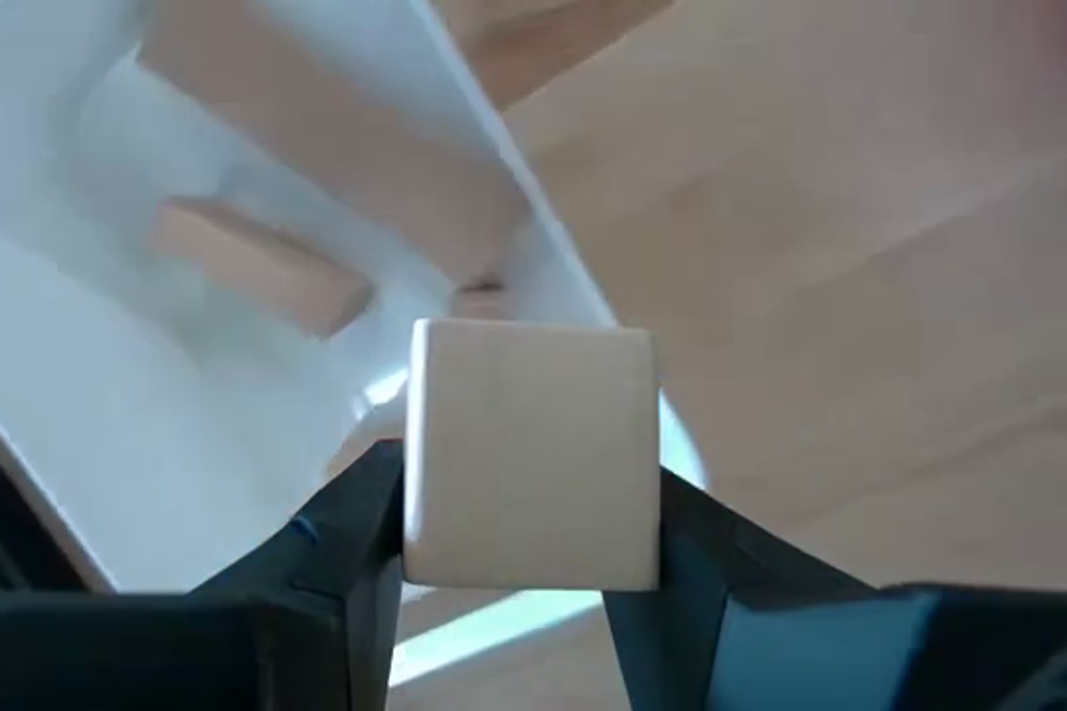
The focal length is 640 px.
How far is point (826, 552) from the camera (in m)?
0.205
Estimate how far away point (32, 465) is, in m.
0.155
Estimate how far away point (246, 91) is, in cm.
19.4
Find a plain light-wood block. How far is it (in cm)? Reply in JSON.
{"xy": [433, 188], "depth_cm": 19.5}
